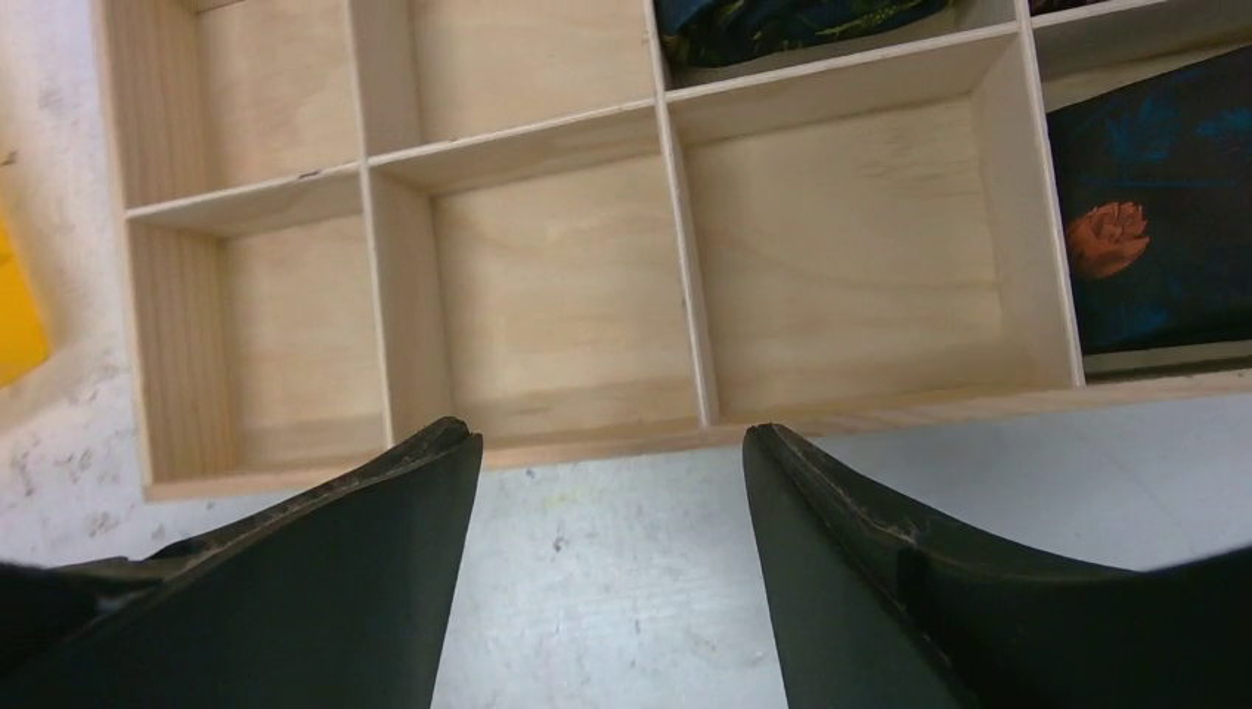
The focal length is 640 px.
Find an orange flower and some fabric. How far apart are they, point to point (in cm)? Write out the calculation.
Orange flower: at (1106, 240), depth ≈ 18.2 cm
Fabric: at (1153, 141), depth ≈ 17.4 cm
Offset in the image plane ≈ 2.7 cm
Depth offset = 18.2 − 17.4 = 0.8 cm
Total distance = √(offset in the image plane² + depth offset²) = √(2.7² + 0.8²) = 2.8 cm
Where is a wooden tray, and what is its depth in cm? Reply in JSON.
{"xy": [549, 242], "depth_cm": 26.4}
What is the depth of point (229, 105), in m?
0.296
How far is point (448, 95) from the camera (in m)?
0.274
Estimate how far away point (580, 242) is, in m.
0.261
